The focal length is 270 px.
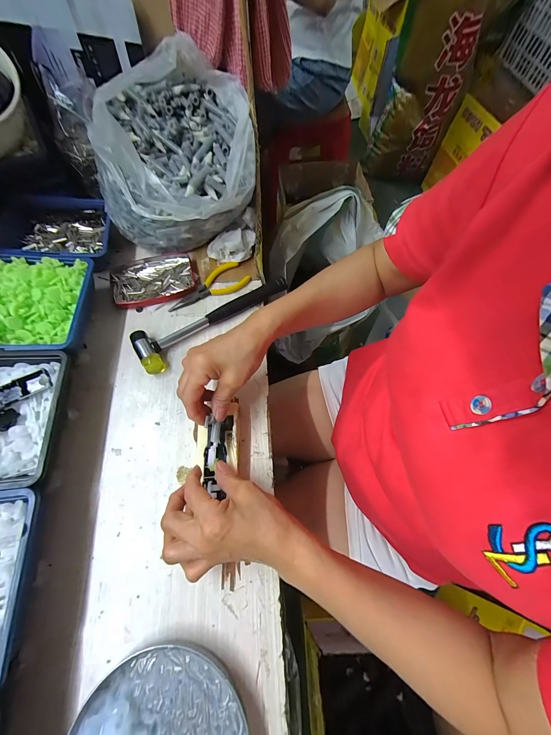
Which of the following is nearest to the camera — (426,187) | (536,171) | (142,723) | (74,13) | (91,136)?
(536,171)

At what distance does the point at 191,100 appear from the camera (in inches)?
15.57

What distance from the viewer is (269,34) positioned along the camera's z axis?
0.351 m

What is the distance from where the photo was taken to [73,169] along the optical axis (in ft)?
1.417

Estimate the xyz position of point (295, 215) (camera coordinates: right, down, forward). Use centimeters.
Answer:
(4.3, -32.8, 59.0)

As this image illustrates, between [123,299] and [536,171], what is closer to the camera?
[536,171]

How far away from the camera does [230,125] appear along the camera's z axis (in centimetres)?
38.0

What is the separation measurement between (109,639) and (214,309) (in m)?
0.374

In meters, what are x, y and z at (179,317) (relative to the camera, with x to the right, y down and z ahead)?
(-0.141, -0.073, 0.402)

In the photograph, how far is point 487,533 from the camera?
0.168 metres

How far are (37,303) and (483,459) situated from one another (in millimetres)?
481

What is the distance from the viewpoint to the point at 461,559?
19.3cm

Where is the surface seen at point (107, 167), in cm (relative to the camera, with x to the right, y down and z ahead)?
(-22.4, -26.6, 36.5)

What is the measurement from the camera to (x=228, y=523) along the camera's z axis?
0.220m

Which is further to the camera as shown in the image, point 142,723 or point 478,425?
point 142,723

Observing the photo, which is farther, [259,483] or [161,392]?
[161,392]

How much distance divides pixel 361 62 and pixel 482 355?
250.4cm

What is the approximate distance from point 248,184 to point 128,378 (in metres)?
0.302

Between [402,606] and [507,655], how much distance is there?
0.072m

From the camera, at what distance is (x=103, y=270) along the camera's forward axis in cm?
43.4

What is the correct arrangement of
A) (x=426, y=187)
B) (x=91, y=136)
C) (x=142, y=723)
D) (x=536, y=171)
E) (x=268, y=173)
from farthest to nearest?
1. (x=426, y=187)
2. (x=268, y=173)
3. (x=91, y=136)
4. (x=142, y=723)
5. (x=536, y=171)

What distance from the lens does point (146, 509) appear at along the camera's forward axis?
0.976 ft

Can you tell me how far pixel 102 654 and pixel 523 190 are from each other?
0.482m
